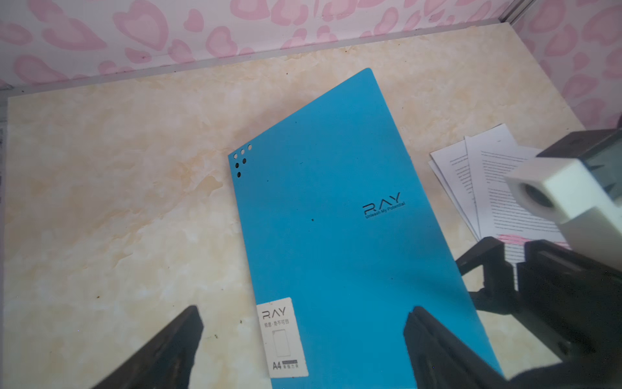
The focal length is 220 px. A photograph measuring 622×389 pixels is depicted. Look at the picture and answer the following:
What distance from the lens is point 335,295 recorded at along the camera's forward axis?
245 mm

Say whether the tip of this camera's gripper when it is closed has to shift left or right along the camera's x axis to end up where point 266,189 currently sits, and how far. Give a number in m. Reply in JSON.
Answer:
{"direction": "left", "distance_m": 0.052}

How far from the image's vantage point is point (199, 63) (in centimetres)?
41.6

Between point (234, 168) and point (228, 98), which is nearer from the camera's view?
point (234, 168)

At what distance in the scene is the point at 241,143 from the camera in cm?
37.7

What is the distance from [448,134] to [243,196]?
0.42 m

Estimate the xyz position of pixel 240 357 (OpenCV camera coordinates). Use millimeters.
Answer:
(-82, 200, 286)

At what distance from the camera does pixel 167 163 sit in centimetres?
34.8

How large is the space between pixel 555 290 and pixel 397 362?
13.8 cm

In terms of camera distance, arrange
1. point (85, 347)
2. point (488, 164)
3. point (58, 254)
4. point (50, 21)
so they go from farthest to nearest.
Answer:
point (488, 164), point (50, 21), point (58, 254), point (85, 347)

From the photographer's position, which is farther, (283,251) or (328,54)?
(328,54)

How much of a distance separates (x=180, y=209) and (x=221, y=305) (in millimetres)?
145

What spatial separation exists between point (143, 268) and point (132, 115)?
0.24 metres

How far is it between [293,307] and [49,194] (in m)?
0.38

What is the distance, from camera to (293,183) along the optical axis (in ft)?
0.96

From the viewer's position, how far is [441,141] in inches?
17.31

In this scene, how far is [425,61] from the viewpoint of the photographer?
0.50 metres

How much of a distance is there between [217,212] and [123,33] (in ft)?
1.03

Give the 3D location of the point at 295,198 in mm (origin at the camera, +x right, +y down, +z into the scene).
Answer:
(-10, 6, 287)

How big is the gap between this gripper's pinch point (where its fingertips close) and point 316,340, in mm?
187

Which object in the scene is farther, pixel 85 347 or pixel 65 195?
pixel 65 195

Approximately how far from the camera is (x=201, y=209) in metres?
0.34

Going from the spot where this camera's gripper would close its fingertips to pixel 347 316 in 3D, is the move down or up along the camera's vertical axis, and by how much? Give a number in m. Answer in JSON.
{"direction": "down", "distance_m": 0.072}

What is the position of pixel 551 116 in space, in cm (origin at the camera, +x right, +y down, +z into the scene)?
(57.9, -17.0, 50.7)

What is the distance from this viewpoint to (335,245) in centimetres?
25.3

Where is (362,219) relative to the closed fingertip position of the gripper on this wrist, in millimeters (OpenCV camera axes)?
(66, -24, 148)

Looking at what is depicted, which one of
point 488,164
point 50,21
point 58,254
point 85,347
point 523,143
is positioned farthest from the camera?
point 523,143
